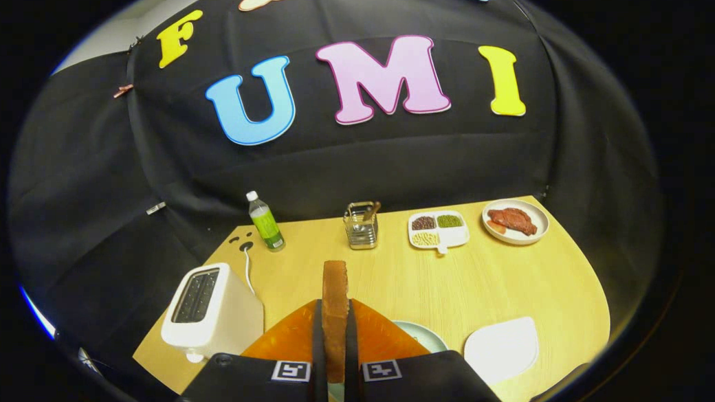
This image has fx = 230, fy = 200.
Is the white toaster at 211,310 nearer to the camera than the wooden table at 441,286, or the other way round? The white toaster.
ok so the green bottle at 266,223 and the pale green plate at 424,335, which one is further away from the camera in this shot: The green bottle.
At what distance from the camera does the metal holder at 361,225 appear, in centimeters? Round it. Approx. 55 cm.
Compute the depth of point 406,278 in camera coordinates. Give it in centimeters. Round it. Approx. 45 cm.
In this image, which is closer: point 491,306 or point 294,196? Point 491,306.
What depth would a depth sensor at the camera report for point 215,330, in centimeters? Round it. Approx. 20 cm.
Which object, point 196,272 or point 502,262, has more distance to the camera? Point 502,262.
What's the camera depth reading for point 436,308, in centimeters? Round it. Approx. 36 cm.
